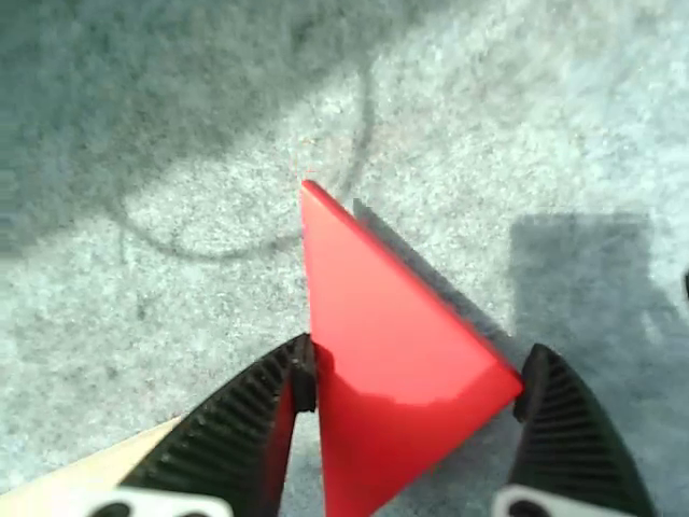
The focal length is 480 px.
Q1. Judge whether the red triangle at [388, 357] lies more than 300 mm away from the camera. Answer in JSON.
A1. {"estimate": false}

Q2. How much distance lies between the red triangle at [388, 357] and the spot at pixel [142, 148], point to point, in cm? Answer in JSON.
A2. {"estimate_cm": 9.2}

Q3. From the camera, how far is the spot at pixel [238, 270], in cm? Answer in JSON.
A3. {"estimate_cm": 14.8}

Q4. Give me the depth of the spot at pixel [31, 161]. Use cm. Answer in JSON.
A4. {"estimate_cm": 14.6}

